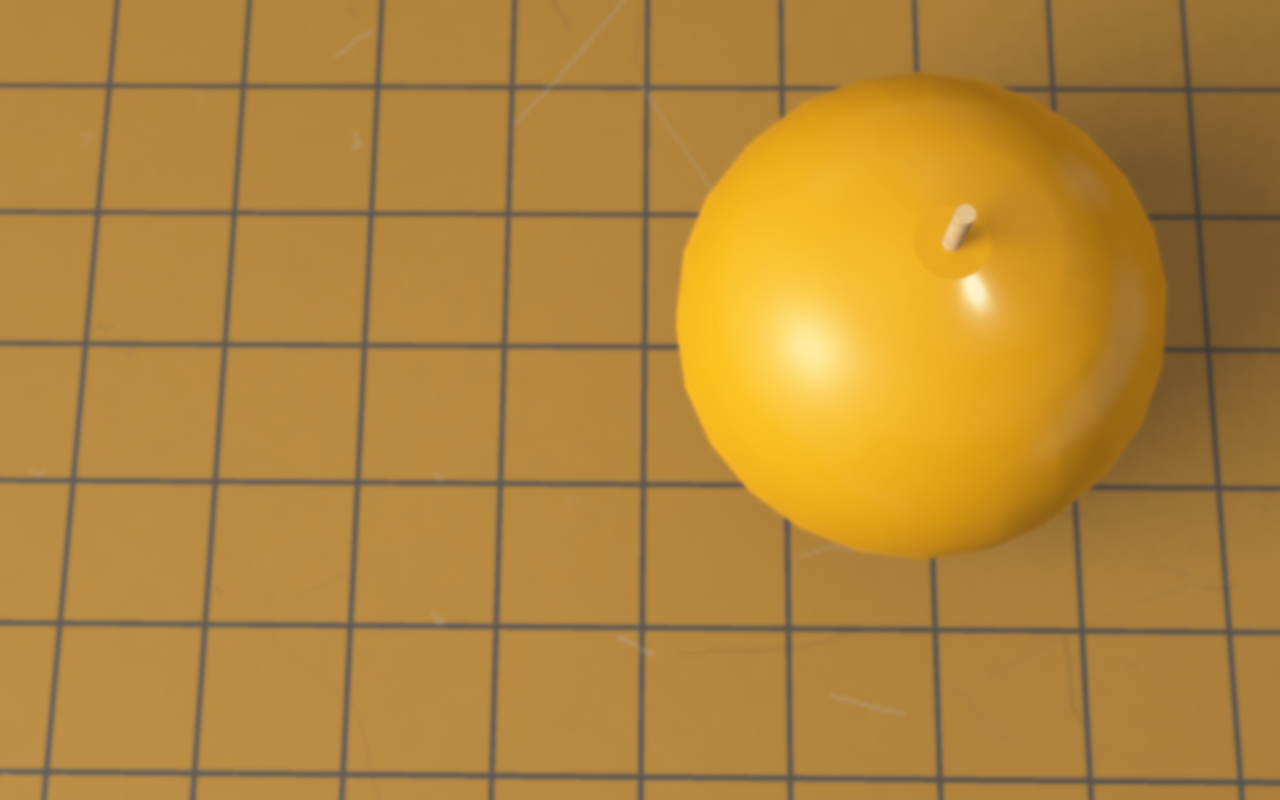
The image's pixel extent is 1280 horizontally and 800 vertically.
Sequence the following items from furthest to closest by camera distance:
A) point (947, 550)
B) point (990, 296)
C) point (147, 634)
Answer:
point (147, 634) → point (947, 550) → point (990, 296)

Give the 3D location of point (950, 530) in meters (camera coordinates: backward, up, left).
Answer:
(-0.237, -0.018, -0.042)

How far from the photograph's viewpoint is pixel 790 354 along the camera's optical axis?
228 millimetres

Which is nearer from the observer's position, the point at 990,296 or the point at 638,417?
the point at 990,296

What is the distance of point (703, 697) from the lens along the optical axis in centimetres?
27.3

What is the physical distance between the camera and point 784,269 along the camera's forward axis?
229mm

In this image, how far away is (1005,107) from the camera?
23.6 cm

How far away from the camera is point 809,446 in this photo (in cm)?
23.2

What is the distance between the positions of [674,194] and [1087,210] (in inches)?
3.31

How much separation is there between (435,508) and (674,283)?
5.4 cm

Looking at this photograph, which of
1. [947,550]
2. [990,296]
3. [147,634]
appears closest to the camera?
[990,296]

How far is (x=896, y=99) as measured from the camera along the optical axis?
0.237 metres

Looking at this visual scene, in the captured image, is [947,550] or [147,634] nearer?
[947,550]

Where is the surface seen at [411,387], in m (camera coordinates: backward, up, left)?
(-0.286, 0.002, 0.037)

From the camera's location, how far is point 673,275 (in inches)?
11.44

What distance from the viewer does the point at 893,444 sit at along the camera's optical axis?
0.226 metres

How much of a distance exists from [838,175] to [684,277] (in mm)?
31

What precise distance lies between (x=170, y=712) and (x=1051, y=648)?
13.8 centimetres

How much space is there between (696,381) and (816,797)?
70 mm

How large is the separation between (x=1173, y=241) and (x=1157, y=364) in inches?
2.30

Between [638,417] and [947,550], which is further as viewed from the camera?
[638,417]

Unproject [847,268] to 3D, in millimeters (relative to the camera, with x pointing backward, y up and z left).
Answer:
(-225, 17, -27)

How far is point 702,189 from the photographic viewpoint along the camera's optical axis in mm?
294
